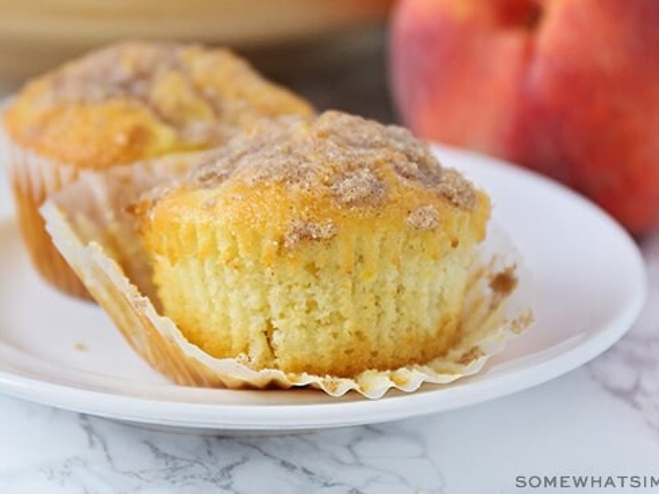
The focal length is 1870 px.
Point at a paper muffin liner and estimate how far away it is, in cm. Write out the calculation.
Pixel: (184, 362)
Edge pixels: (58, 249), (504, 346)
Size in pixels = √((504 - 58)² + (346 - 249)²) = 456 px
True size ≈ 9.5 cm
Distance = focal length × true size / size in pixels = 1870 × 9.5 / 456 = 39.0 cm
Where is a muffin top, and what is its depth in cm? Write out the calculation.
Pixel: (320, 181)
Edge pixels: (145, 195), (485, 195)
Size in pixels = 485 - 145 = 340 px
True size ≈ 6.7 cm
Distance = focal length × true size / size in pixels = 1870 × 6.7 / 340 = 36.9 cm
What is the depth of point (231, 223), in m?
0.36
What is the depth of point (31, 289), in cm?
43.4
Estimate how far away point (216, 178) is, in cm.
37.7
